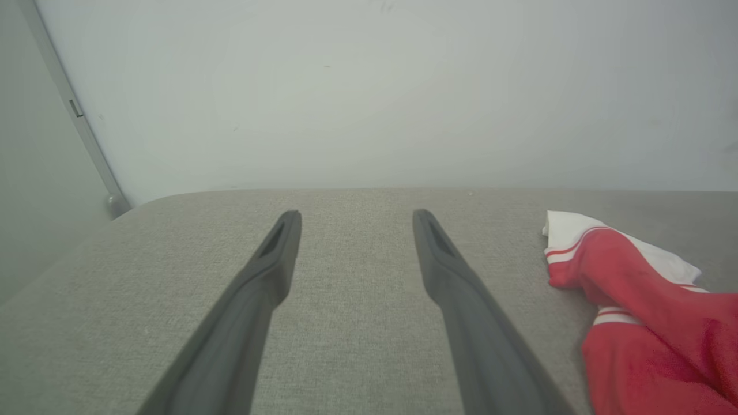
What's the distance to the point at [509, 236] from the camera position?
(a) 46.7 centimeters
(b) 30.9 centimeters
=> b
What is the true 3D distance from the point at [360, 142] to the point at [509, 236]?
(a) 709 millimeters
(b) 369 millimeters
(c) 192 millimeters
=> b
